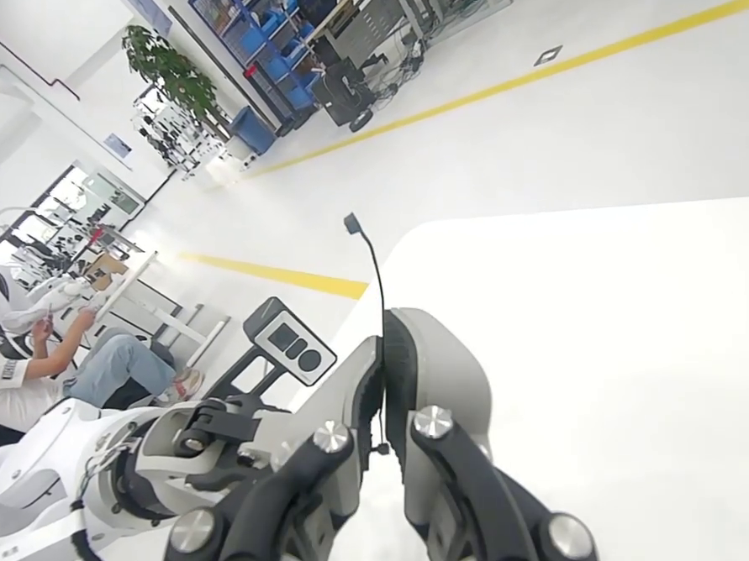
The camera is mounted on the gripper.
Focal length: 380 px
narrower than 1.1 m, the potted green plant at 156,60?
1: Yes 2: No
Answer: 1
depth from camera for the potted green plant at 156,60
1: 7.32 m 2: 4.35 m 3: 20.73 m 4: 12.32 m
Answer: 2
